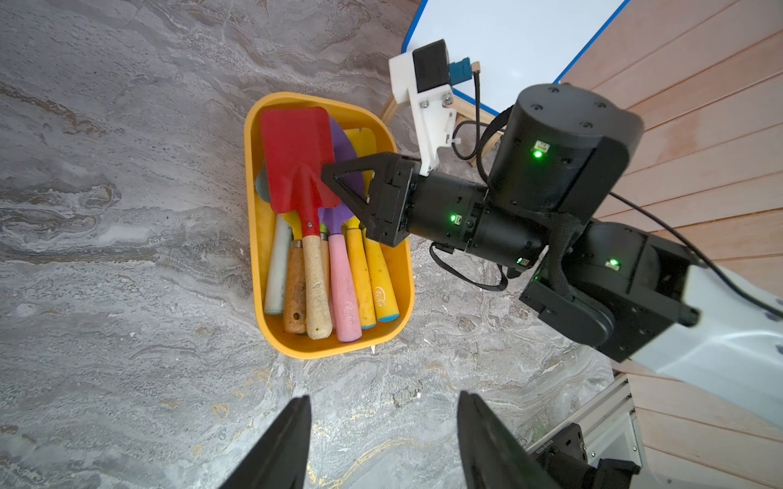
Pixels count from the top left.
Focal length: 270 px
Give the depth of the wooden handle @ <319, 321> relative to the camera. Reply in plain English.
It's about 26.3 centimetres away.
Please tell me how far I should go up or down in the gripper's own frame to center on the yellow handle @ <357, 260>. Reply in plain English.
You'd move 5.5 centimetres down.
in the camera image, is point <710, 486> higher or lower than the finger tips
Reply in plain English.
In the camera image, point <710, 486> appears lower than the finger tips.
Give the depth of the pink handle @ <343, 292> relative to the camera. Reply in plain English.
It's about 27.3 centimetres away.
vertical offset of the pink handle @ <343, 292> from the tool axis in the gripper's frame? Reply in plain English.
The gripper should go 7.1 centimetres down.
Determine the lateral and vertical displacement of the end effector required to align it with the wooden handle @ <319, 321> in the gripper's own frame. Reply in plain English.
Shift 6.2 centimetres left and 8.8 centimetres down.
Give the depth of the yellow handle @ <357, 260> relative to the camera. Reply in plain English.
It's about 29.6 centimetres away.
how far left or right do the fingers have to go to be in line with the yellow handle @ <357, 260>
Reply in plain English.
That's 2.9 centimetres left.
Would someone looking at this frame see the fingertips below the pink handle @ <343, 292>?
Yes.
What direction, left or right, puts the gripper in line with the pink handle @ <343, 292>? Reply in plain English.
Left, that's it.
